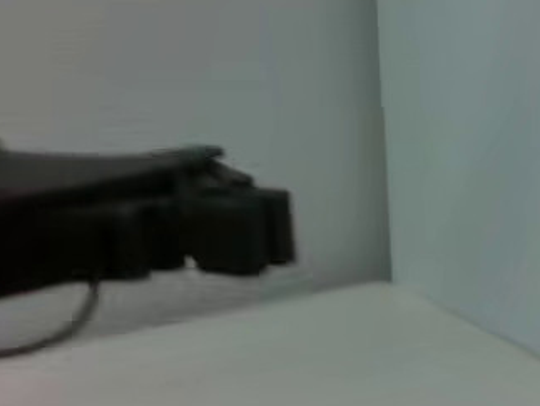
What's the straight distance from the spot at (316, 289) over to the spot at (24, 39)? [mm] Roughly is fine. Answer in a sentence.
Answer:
I'd say 330 millimetres.
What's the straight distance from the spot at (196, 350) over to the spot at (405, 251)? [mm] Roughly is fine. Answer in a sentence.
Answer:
I'd say 208 millimetres.
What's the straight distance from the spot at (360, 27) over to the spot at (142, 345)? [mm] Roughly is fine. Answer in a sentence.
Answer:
I'd say 318 millimetres.
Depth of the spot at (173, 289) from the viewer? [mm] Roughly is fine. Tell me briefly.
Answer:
About 864 millimetres from the camera.
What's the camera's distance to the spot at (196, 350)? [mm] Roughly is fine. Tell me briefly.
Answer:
798 millimetres.
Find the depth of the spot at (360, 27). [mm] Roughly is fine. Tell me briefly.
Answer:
Estimated at 858 millimetres.
